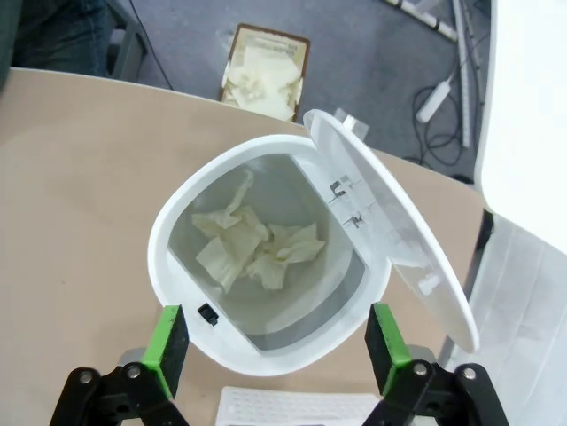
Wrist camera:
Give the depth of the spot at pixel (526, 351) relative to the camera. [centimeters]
94.0cm.

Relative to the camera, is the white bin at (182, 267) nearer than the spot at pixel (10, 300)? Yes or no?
Yes.

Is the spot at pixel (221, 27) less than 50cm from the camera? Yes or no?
No.

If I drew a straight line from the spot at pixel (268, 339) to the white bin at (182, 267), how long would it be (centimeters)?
7.2cm.

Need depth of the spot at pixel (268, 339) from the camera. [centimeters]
19.5cm.

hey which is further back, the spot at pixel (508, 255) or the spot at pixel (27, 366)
The spot at pixel (508, 255).

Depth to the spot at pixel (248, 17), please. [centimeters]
108.2cm.

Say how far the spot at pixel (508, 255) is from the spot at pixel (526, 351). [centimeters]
42.9cm.

